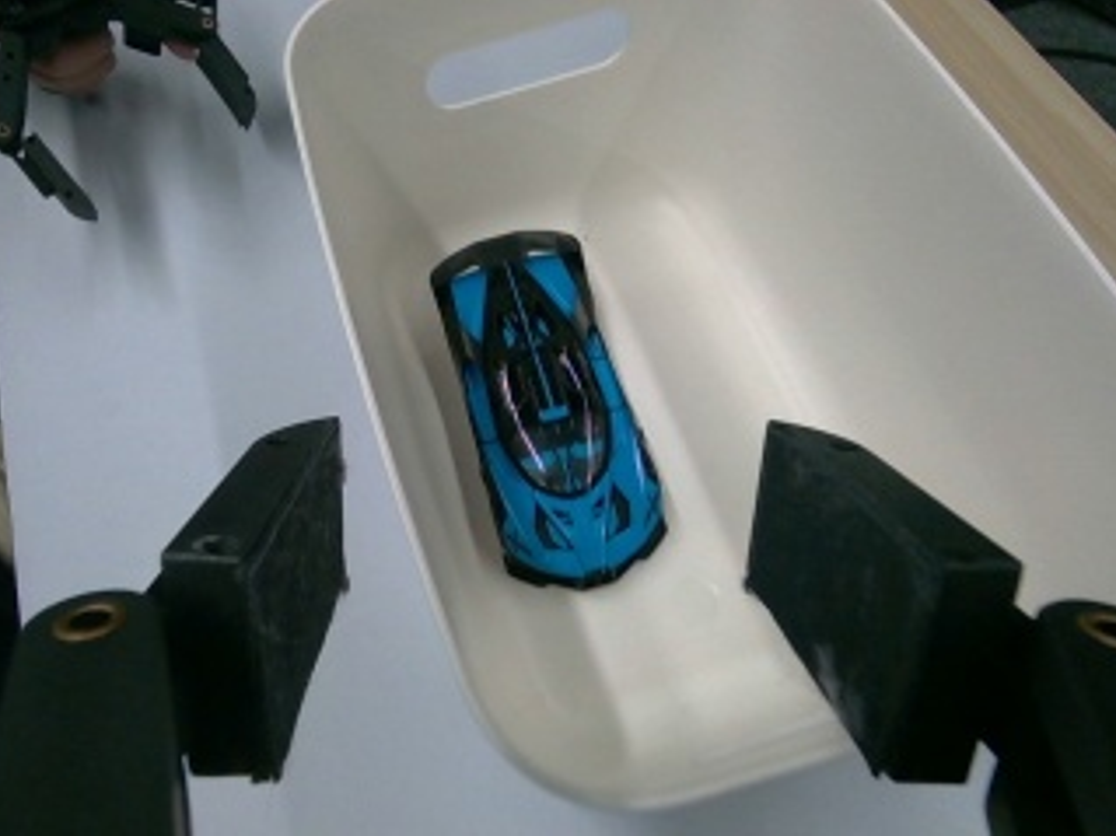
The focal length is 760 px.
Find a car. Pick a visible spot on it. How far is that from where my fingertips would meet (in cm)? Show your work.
Where the fingertips would meet: at (535, 460), depth ≈ 11.2 cm
Car: at (571, 477), depth ≈ 30.4 cm
Ahead = object depth - fingertip depth = 30.4 - 11.2 = 19.2 cm
Right of the fingertips ≈ 3.0 cm
Down from the fingertips ≈ 1.8 cm
Distance = √(ahead² + right² + down²) = √(19.2² + 3.0² + 1.8²) = 19.5 cm
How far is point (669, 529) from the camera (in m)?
0.316
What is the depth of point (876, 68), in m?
0.262
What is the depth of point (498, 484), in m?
0.307
